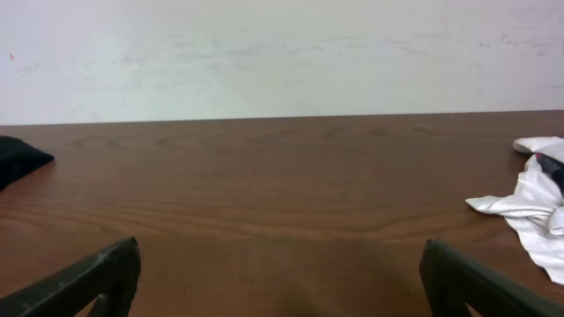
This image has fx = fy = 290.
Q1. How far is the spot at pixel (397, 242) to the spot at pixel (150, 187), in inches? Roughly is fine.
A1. Close to 14 inches.

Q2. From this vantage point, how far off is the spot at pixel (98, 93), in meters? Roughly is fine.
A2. Somewhere near 0.64 meters.

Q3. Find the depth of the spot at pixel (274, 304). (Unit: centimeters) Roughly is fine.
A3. Estimated at 26 centimeters.

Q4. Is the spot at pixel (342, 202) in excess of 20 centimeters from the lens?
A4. Yes.

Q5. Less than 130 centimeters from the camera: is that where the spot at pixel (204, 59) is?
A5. Yes.

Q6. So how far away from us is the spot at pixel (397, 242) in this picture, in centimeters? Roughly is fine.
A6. Around 30 centimeters.

